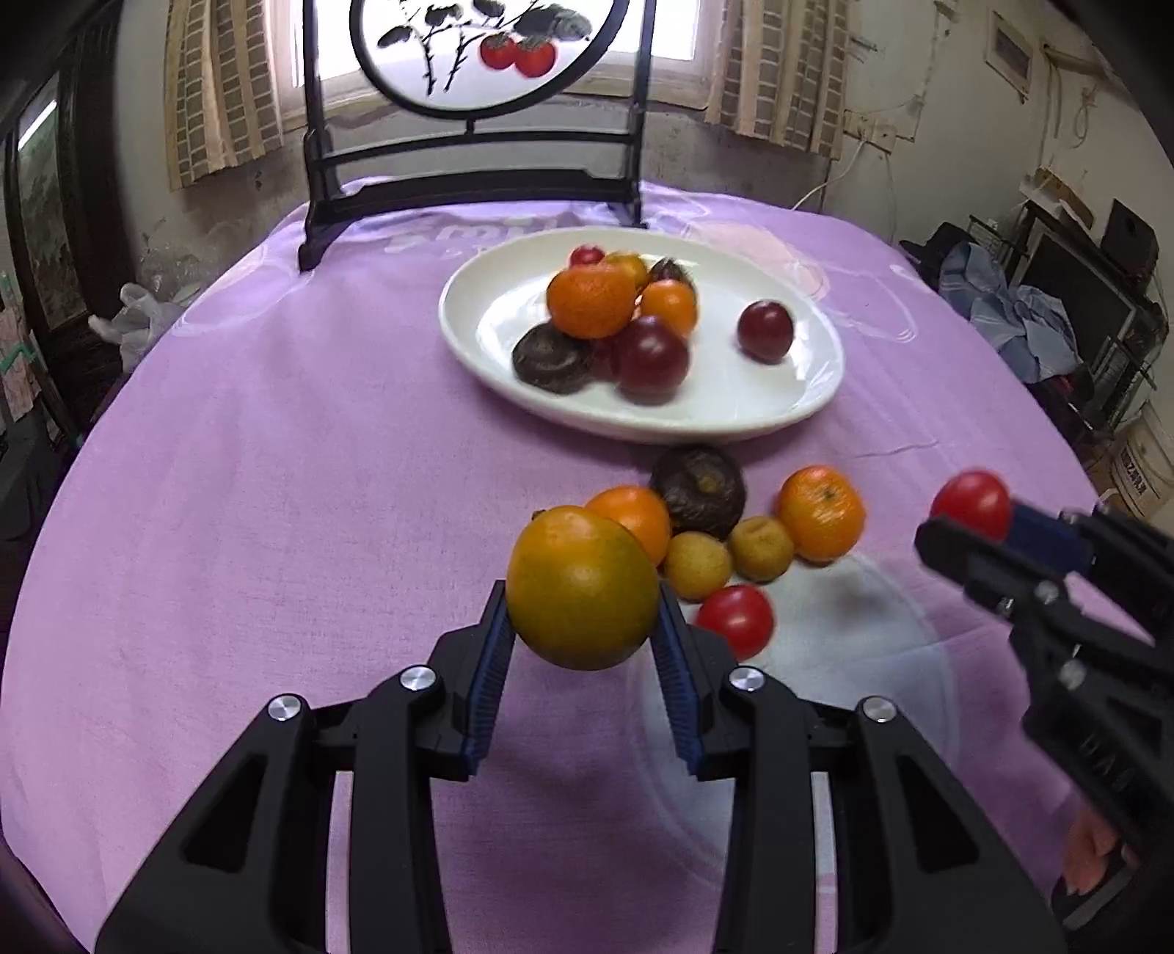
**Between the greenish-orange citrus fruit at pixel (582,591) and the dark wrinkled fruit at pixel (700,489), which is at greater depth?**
dark wrinkled fruit

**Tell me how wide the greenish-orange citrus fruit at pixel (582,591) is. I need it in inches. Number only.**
1.5

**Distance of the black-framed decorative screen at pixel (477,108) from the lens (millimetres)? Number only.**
323

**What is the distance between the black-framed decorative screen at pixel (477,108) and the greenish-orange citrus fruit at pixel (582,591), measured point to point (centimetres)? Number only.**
46.6

